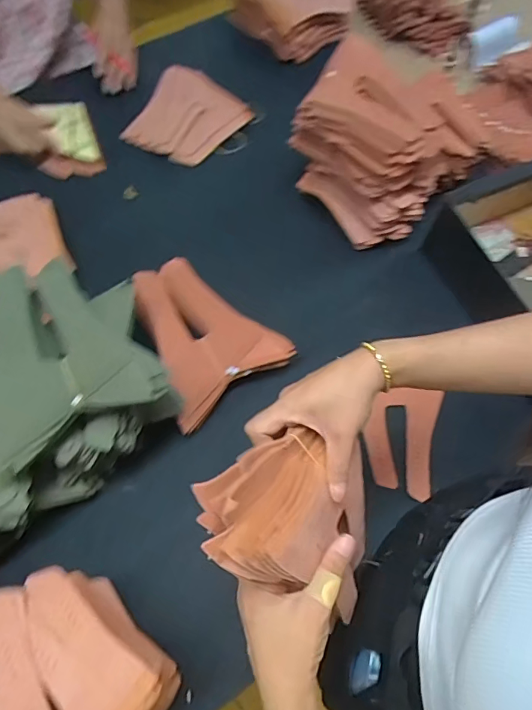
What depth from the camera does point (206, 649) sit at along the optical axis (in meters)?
0.543

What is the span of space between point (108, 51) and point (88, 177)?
0.230 meters

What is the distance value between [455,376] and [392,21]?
0.901 metres

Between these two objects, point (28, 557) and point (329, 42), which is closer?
point (28, 557)

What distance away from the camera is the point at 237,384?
2.013 feet

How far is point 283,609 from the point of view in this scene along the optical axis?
344mm

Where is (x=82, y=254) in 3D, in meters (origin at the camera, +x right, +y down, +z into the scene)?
(-0.296, -0.162, 0.747)

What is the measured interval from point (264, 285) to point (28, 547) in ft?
1.521

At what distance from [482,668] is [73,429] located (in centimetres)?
42.1

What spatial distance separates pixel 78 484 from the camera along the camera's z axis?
0.535 metres

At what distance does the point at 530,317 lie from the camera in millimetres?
374

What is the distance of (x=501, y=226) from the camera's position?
0.749 metres

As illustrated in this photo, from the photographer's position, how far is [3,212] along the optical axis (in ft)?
2.211

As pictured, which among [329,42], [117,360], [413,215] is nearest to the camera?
[117,360]

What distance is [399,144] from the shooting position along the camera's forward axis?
23.24 inches

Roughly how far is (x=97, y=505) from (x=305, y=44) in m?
0.863

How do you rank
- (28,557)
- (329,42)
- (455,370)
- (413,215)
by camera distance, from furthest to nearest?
(329,42) > (413,215) > (28,557) > (455,370)

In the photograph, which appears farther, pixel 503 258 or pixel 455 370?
pixel 503 258

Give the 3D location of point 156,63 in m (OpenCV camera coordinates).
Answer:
(-0.203, -0.540, 0.860)

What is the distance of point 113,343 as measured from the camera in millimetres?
477

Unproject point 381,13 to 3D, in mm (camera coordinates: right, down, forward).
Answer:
(242, -716, 972)

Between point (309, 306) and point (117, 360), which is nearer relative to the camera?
point (117, 360)

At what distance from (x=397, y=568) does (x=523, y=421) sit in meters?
0.258
